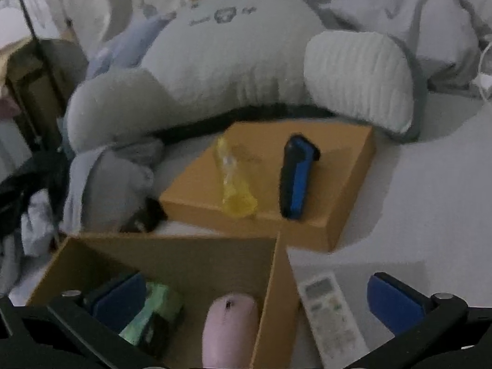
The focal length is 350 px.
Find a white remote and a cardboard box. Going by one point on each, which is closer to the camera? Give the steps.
White remote: at (336, 335), depth ~ 31.8 cm
Cardboard box: at (192, 200), depth ~ 52.0 cm
Comparison: 31.8 < 52.0
Closer to the camera: white remote
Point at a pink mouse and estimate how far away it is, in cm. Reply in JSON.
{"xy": [231, 329], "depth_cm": 33.7}
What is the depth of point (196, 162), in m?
0.609
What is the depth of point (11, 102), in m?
1.148
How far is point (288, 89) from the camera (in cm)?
67.2
